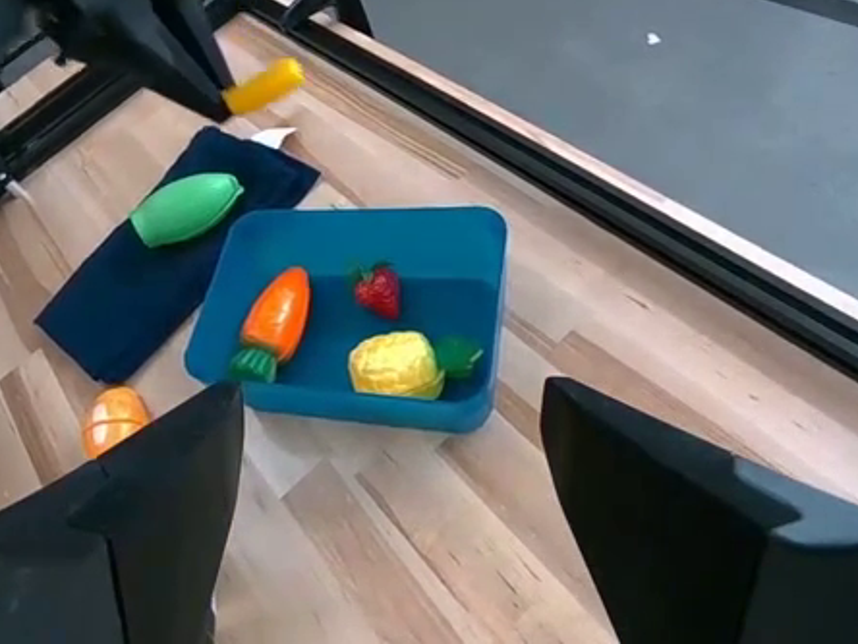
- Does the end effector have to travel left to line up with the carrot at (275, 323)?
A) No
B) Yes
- B
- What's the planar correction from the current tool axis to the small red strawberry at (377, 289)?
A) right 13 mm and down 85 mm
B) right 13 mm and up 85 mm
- A
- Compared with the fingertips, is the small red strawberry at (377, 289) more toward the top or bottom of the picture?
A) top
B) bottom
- A
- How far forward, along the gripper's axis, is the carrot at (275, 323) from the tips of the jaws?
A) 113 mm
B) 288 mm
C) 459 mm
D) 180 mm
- B
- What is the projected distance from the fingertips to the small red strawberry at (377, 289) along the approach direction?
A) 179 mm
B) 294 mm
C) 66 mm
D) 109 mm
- B
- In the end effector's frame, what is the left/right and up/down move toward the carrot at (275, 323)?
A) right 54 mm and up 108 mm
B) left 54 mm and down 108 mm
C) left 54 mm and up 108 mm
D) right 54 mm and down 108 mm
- B
